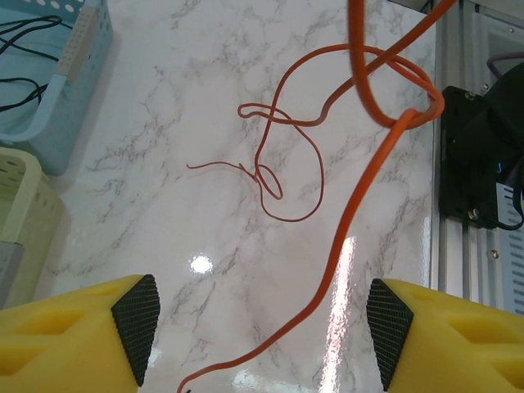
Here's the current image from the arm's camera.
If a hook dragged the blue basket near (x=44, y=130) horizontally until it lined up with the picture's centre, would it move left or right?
right
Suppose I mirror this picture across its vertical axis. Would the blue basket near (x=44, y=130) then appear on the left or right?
right
